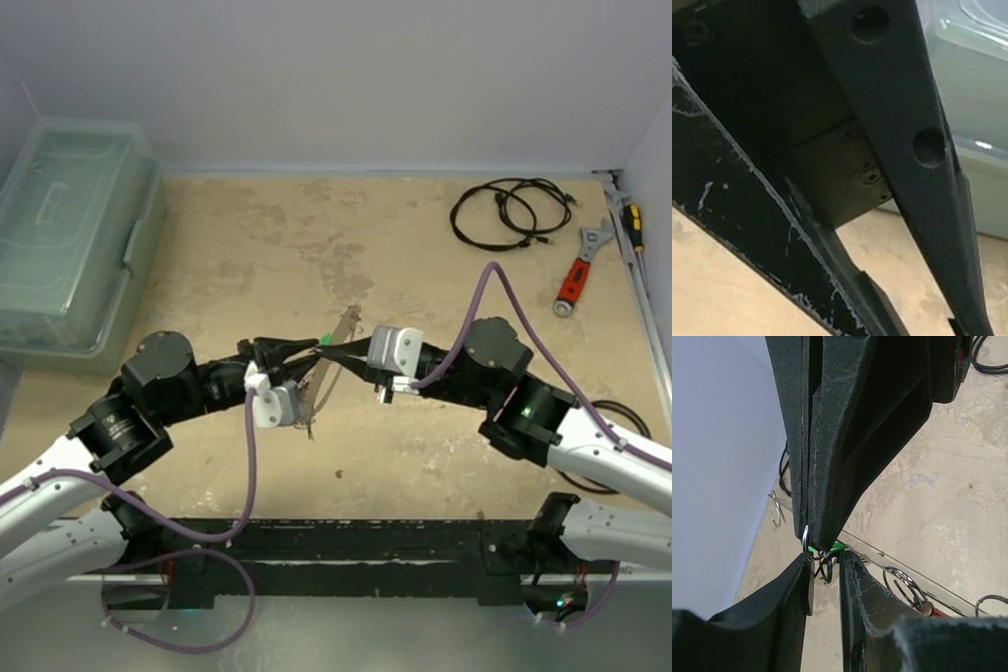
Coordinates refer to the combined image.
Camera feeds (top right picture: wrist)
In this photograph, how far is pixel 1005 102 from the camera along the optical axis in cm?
53.3

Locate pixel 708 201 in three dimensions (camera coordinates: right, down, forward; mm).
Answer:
(-27, 7, 138)

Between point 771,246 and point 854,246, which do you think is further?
point 854,246

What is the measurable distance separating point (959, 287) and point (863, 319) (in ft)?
0.082

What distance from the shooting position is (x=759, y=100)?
0.142m

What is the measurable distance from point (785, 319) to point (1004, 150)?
9.68 inches

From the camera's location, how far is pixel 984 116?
54.2 centimetres

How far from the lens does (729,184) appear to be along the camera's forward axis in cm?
13.7

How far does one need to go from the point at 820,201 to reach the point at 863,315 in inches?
1.19

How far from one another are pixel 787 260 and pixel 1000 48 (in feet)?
1.335

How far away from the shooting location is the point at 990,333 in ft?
0.504

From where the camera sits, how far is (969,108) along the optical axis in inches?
21.17

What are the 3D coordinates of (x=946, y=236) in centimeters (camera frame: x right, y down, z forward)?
(2.6, 1.6, 14.7)

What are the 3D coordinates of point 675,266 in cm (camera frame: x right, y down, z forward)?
(-12.6, 7.9, 51.4)

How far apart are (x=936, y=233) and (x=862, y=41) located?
4.9 cm

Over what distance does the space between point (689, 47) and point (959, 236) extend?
7.1 centimetres

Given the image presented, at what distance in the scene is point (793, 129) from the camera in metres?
0.147

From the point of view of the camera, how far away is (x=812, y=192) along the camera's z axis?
156 millimetres

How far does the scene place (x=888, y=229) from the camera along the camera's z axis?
60.9 centimetres
